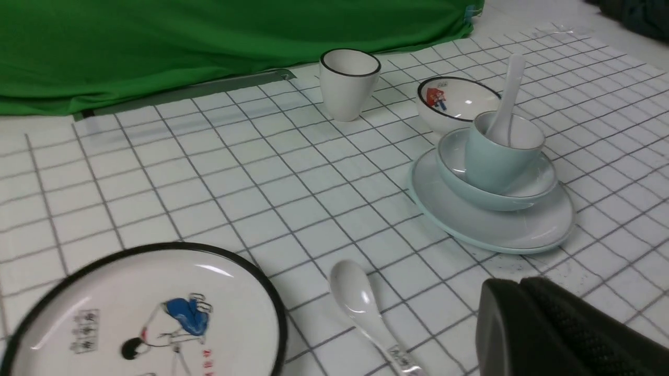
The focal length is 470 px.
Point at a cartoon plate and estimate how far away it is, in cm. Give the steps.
Location: (168, 311)
Opposite edges: (32, 309), (284, 309)
Apparent span = 284 − 32 = 252 px
Actual span ≈ 18.1 cm
Distance from the camera = focal length × actual span ÷ apparent span = 470 × 18.1 ÷ 252 = 33.8 cm
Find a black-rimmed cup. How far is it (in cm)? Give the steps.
Location: (347, 94)
Opposite edges: (348, 121), (350, 49)
Apparent span = √((350 − 348)² + (121 − 49)²) = 72 px
Actual span ≈ 9.8 cm
Distance from the camera = focal length × actual span ÷ apparent span = 470 × 9.8 ÷ 72 = 64.0 cm
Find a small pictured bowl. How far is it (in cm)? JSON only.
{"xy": [453, 98], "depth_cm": 65.2}
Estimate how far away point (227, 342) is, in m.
0.35
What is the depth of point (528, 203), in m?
0.49
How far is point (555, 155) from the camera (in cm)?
65.4
